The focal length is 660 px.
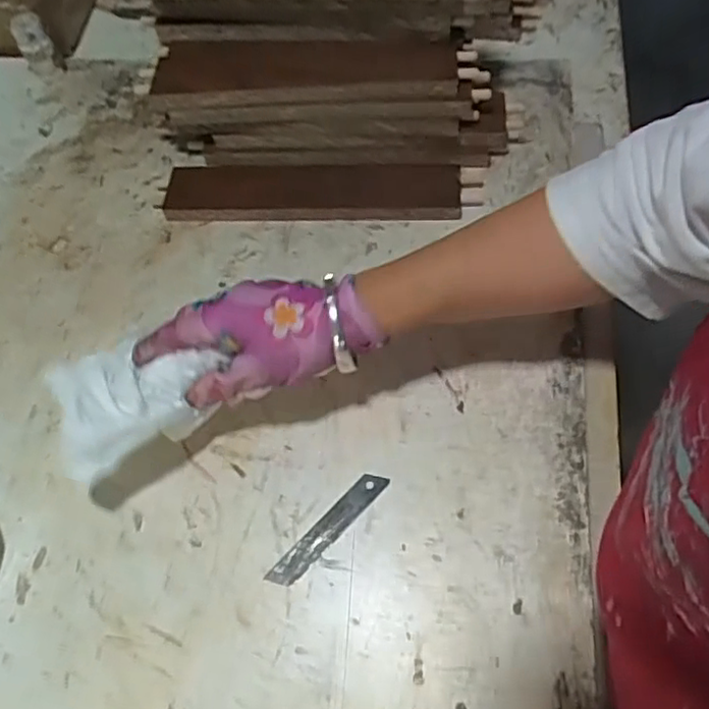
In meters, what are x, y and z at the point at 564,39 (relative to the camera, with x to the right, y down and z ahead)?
(0.217, -0.326, 0.685)

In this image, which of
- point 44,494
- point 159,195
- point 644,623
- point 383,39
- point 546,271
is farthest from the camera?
point 159,195

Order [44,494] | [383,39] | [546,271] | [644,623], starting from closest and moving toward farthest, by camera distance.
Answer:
[644,623], [546,271], [44,494], [383,39]

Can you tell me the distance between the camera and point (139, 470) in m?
0.474

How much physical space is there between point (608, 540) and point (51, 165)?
595 millimetres

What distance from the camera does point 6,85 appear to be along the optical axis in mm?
686

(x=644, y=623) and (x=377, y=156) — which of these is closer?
(x=644, y=623)

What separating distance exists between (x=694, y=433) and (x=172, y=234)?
0.462 meters

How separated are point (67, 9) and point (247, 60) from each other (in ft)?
1.189

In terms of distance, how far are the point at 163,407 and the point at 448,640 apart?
0.233 m

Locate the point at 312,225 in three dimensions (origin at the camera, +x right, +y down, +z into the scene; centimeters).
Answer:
(-3.6, -11.0, 56.4)

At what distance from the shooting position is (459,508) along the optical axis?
1.455 feet

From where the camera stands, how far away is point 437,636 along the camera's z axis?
1.340 ft

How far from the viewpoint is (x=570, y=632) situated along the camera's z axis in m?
0.404

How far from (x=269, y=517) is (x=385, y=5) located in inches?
15.66

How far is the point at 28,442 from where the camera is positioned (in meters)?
0.502

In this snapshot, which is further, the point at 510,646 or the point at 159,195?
the point at 159,195

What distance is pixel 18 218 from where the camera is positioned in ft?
2.016

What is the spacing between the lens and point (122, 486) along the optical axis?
1.541 feet

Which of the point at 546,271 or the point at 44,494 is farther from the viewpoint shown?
the point at 44,494

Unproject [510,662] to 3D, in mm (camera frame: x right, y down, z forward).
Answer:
(94, 185, 399)

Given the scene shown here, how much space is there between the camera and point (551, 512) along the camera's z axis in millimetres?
438

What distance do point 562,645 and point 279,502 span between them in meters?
0.201
